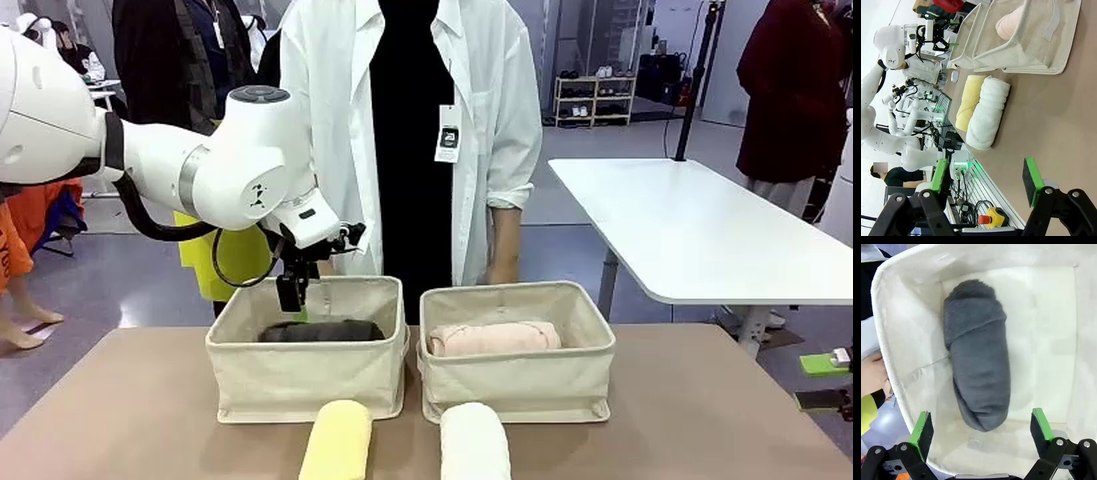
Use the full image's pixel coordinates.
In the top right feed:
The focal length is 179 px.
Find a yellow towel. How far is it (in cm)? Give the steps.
Position in the image: (966, 101)
Opposite edges: (960, 129), (977, 75)
Size in pixels = sqrt((977 - 960)^2 + (129 - 75)^2) = 57 px
True size: about 21.0 cm
Distance = focal length * true size / size in pixels = 179 * 21.0 / 57 = 65.9 cm
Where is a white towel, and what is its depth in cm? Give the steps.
Position in the image: (989, 111)
Opposite edges: (975, 148), (999, 79)
Size in pixels = sqrt((999 - 975)^2 + (148 - 79)^2) = 73 px
True size: about 20.7 cm
Distance = focal length * true size / size in pixels = 179 * 20.7 / 73 = 50.8 cm
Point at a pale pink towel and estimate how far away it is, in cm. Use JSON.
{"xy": [1010, 22], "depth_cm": 41.8}
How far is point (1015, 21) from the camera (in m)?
0.404
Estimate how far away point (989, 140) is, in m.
0.507
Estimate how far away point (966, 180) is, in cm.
101.1
